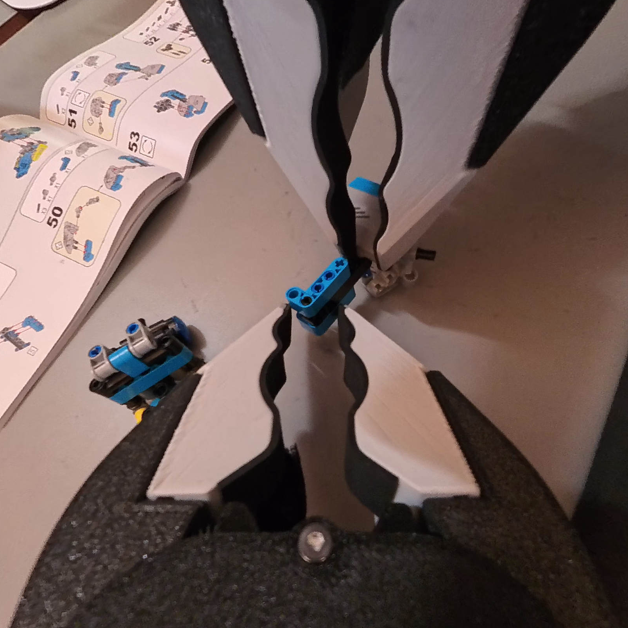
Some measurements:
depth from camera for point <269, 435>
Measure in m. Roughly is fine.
about 0.07 metres
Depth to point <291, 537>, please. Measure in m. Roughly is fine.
about 0.05 metres
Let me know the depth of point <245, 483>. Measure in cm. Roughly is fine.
about 6 centimetres
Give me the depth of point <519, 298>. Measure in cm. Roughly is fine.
about 17 centimetres
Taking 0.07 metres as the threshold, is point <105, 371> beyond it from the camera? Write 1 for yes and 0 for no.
1
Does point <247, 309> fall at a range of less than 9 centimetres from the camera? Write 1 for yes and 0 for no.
0
